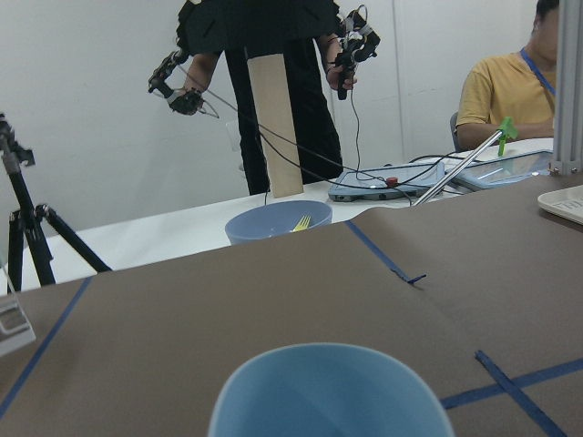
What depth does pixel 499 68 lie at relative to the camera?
1561mm

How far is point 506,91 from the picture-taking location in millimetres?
1522

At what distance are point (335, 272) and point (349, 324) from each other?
4.45 inches

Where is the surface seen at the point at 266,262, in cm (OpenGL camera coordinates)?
(-3.4, -5.7, -57.3)

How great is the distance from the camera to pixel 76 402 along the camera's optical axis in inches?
14.22

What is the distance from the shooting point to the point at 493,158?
1.247 metres

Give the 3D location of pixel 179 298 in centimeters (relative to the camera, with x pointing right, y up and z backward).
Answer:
(-13.6, -9.4, -51.6)

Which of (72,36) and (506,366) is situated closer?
(506,366)

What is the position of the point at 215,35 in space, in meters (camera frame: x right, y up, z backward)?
(-0.198, 0.481, -1.095)

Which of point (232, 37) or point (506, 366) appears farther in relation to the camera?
point (232, 37)

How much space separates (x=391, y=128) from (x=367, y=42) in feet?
4.592

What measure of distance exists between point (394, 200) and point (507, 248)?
0.557m

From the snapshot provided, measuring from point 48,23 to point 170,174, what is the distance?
3.068 ft

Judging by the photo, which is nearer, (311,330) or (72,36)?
(311,330)

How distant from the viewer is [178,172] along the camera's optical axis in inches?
95.10

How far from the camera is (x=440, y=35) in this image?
2461 millimetres

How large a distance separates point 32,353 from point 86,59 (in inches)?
82.80

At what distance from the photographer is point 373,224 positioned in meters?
0.633

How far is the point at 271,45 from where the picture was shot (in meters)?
1.126

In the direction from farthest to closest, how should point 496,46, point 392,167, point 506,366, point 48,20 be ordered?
point 496,46
point 48,20
point 392,167
point 506,366

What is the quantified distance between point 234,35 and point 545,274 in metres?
0.954

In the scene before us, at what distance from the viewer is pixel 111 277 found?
0.615 metres

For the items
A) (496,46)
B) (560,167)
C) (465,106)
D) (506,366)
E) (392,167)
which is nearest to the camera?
(506,366)
